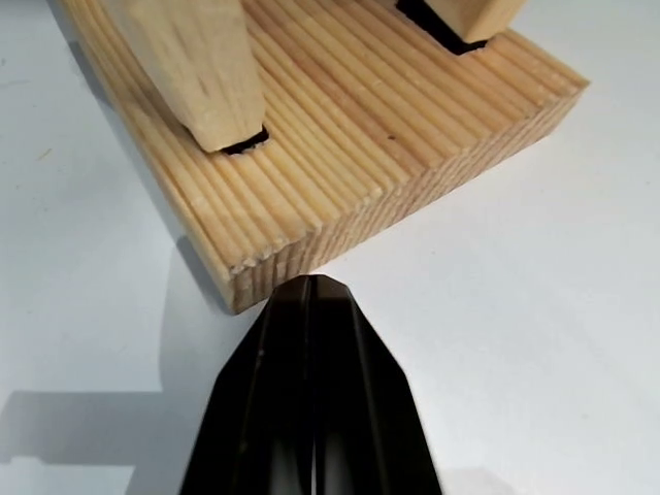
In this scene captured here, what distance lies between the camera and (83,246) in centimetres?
10.4

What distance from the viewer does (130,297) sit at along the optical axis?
0.098 m

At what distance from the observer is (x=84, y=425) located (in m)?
0.083

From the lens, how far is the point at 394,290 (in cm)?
10.7

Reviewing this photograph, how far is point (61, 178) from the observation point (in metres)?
0.113

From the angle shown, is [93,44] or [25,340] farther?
[93,44]

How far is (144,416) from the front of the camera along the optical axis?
3.37 inches

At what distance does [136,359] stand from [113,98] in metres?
0.090

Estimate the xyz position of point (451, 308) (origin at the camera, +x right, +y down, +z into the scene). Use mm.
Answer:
(44, 15, 106)

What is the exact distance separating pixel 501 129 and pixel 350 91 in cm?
5.6

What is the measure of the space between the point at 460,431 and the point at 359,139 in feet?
0.312

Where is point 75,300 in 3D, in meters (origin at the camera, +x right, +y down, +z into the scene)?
(-0.076, 0.011, 0.097)

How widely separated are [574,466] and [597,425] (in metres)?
0.015

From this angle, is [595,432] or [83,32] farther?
[83,32]

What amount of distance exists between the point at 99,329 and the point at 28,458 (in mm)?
36

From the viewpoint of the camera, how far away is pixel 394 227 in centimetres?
11.7

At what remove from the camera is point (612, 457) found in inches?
3.53

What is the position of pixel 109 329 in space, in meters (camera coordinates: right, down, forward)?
(-0.063, 0.019, 0.094)

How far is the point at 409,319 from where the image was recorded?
103 millimetres
